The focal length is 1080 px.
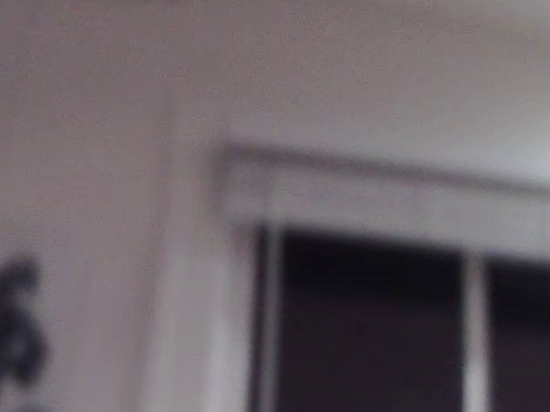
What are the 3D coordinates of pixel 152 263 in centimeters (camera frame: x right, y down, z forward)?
(-16.4, 7.7, 143.5)

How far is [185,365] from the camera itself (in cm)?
136.3

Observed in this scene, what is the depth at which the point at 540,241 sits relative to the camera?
1.57m

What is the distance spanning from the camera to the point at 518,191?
158.3 cm

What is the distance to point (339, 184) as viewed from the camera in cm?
154.8

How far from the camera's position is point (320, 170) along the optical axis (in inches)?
61.17

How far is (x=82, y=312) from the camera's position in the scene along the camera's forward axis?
4.532 feet

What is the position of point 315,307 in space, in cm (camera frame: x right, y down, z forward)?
(5.8, 14.1, 149.5)

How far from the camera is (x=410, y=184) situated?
5.134 ft

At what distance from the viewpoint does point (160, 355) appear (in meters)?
1.36

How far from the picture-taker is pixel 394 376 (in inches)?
57.35
